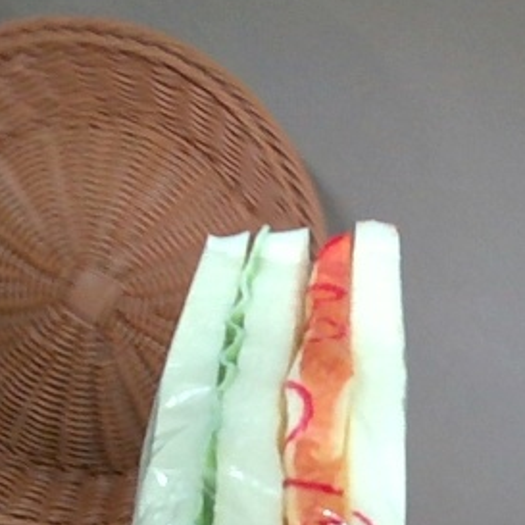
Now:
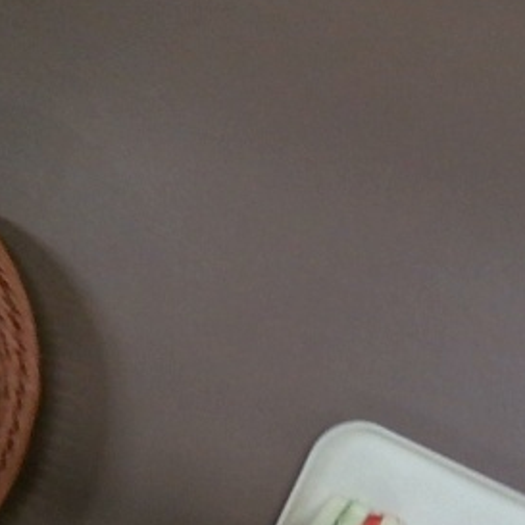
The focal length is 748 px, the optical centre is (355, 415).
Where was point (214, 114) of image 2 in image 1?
out of view
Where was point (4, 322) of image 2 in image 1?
hidden
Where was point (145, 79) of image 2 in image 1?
[493, 27]
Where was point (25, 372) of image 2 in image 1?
hidden
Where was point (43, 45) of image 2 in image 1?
out of view
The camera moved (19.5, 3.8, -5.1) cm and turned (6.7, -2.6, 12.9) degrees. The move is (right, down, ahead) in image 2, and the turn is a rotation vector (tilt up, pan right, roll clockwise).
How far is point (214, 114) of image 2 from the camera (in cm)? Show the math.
Match in image 1: out of view, so can't triangulate
Depth by eye ≈ 49.7 cm
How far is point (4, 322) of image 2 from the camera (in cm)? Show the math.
Match in image 1: hidden, so can't triangulate
Depth by eye ≈ 45.9 cm
